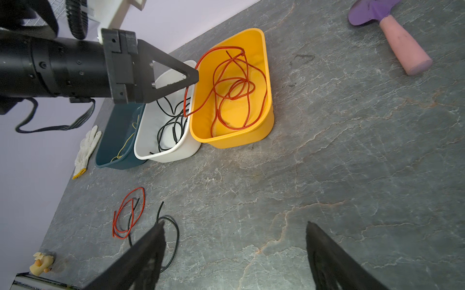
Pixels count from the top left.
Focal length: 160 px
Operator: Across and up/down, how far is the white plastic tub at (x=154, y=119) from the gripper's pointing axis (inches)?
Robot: left by 8.4 inches, down by 2.5 inches
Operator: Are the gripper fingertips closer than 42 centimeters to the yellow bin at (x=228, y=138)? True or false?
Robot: true
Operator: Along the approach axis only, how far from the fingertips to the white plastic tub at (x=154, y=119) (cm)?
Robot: about 35.5 centimeters
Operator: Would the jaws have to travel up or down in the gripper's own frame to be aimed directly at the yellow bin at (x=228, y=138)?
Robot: down
